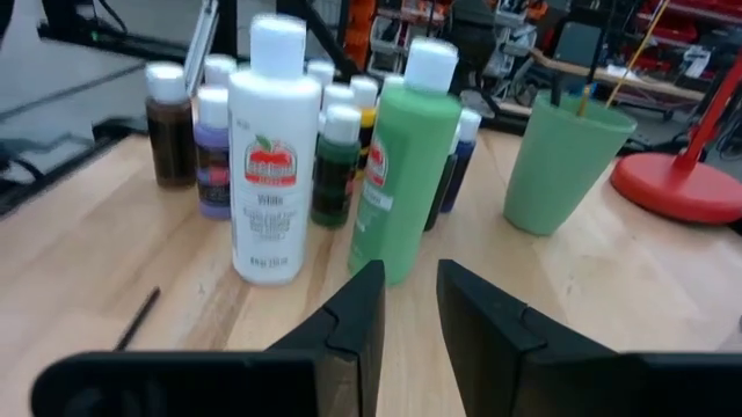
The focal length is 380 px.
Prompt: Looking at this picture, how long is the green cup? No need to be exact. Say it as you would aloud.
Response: One hundred thirty-three millimetres

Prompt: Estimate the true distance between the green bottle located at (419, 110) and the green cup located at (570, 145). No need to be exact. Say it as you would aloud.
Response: One hundred seventy-four millimetres

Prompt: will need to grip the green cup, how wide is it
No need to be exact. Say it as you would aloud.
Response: Seventy-one millimetres

